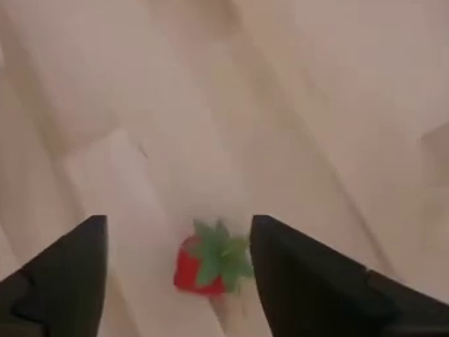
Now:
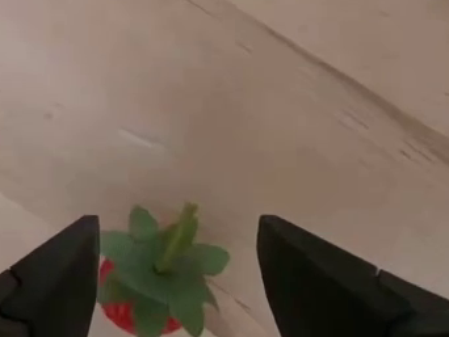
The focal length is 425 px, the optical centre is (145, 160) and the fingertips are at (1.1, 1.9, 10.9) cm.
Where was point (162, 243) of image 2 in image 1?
[227, 245]
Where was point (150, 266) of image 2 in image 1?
[216, 253]
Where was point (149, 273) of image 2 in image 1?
[214, 255]
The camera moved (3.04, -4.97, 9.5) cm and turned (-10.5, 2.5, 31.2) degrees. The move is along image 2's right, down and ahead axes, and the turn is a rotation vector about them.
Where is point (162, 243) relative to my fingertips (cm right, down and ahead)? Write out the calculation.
Same point in image 1: (227, 245)
Lens distortion: small
Without the rotation = (227, 245) rotated by (10.5, -2.5, -31.2) degrees = (219, 121)
Parallax in y = 121 - 243 = -122 px
Pixels from centre = 121 - 160 = -39 px
Depth = (focal length * move down - pixels from centre * move ahead) / parallax = (425 * (-4.97) - (-39) * 9.5) / (-122) = (-2112.25 - (-370.5)) / (-122) = -1741.75 / (-122) = 14.3 cm
Right of the camera = (x - centre x) * depth / focal length = (162 - 145) * 14.3 / 425 = 0.6 cm
Down from the camera = (y - centre y) * depth / focal length = (243 - 160) * 14.3 / 425 = 2.8 cm
From the fingertips = (right, down, depth) - fingertips = (0.6, 2.8, 14.3) - (1.1, 1.9, 10.9) = (-0.5, 0.9, 3.4) cm
Between the fingers? no
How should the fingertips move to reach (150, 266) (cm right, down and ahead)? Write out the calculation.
Same point in image 1: (216, 253)
Lens distortion: small
Without the rotation = (216, 253) rotated by (10.5, -2.5, -31.2) degrees = (214, 133)
Parallax in y = 133 - 266 = -133 px
Pixels from centre = 133 - 160 = -27 px
Depth = (focal length * move down - pixels from centre * move ahead) / parallax = (425 * (-4.97) - (-27) * 9.5) / (-133) = (-2112.25 - (-256.5)) / (-133) = -1855.75 / (-133) = 14.0 cm
Right of the camera = (x - centre x) * depth / focal length = (150 - 145) * 14.0 / 425 = 0.2 cm
Down from the camera = (y - centre y) * depth / focal length = (266 - 160) * 14.0 / 425 = 3.5 cm
From the fingertips = (right, down, depth) - fingertips = (0.2, 3.5, 14.0) - (1.1, 1.9, 10.9) = (-0.9, 1.6, 3.1) cm
Between the fingers? no
